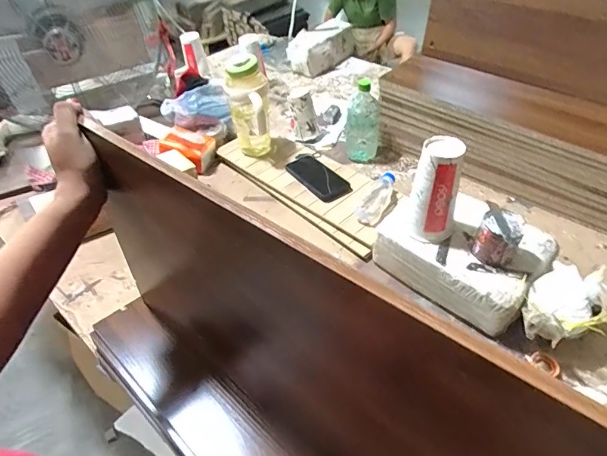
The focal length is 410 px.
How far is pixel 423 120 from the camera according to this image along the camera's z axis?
1013mm

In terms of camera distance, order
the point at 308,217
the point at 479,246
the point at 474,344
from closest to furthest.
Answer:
1. the point at 474,344
2. the point at 479,246
3. the point at 308,217

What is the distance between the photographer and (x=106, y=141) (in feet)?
1.39

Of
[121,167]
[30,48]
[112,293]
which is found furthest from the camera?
[30,48]

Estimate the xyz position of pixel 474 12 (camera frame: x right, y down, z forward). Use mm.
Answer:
(409, -515, 992)

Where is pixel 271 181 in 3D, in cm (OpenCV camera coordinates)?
(-7.8, -11.1, 100.1)

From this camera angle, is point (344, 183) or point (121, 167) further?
point (344, 183)

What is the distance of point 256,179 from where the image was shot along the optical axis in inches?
41.16

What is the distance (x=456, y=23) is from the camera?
102.0 centimetres

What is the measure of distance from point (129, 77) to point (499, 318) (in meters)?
1.19

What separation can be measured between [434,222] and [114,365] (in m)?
0.55

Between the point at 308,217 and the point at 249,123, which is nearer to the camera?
the point at 308,217

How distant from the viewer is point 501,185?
37.66 inches

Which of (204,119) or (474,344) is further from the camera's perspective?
(204,119)

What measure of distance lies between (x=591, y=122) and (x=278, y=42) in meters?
1.14

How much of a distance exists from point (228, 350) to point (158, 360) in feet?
0.35

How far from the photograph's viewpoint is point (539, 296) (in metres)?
0.65

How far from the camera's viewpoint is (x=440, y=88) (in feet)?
3.50

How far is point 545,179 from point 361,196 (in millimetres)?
388

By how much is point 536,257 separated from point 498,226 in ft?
0.38

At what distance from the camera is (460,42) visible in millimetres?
1048

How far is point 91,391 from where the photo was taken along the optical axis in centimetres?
162.4

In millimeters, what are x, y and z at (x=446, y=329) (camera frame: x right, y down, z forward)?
(83, 58, 239)
